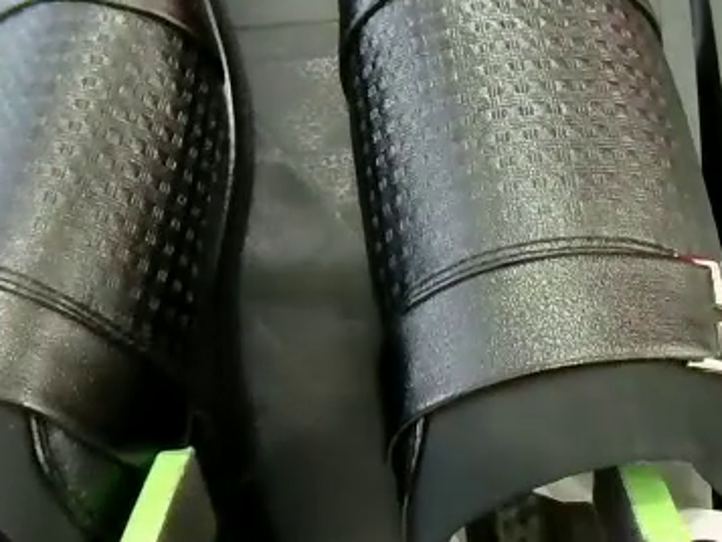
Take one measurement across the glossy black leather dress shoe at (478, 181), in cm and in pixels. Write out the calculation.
True size ≈ 7.2 cm
Edges: (362, 198), (695, 152)
Size in pixels = √((695 − 362)² + (198 − 152)²) = 336 px
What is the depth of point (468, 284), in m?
0.130
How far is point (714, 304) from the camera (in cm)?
12.5
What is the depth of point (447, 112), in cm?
14.4
